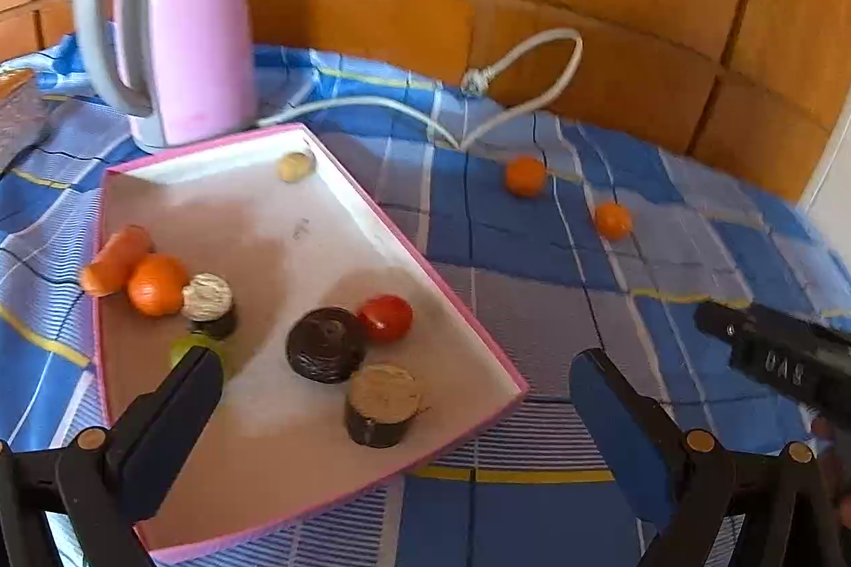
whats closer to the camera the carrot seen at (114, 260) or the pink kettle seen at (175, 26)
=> That would be the carrot.
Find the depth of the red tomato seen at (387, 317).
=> The depth is 21.7 cm.
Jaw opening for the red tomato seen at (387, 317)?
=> That'd be about 2.9 cm.
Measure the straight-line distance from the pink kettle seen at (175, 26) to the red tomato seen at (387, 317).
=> Looks like 29.1 cm.
